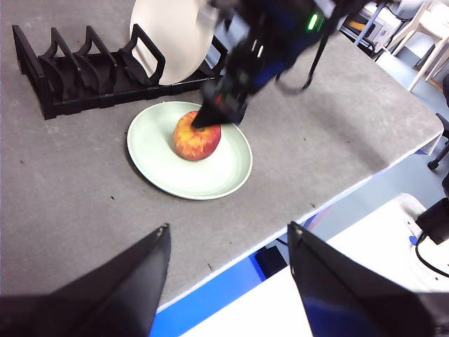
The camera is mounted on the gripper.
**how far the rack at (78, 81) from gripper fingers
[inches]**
16.9 inches.

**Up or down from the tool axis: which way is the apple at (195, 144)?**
Move the gripper down.

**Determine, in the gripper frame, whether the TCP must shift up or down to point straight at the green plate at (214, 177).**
You'd move down.

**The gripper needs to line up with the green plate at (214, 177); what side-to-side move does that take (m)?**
0.024 meters left, more or less.

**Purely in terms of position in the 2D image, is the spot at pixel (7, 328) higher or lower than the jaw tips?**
In the 2D image, the spot at pixel (7, 328) appears lower than the jaw tips.

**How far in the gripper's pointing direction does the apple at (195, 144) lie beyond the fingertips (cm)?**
Still 32.8 centimeters.

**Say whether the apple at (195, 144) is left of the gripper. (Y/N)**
Y

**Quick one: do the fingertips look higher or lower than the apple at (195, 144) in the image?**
In the image, the fingertips appear lower than the apple at (195, 144).

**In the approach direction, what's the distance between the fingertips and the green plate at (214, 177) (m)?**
0.348 meters or so.

